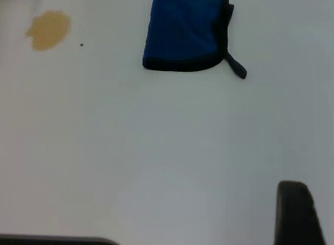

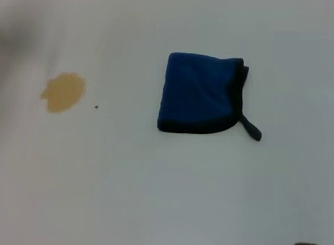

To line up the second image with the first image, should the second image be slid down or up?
up
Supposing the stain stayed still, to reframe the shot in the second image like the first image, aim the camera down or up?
down
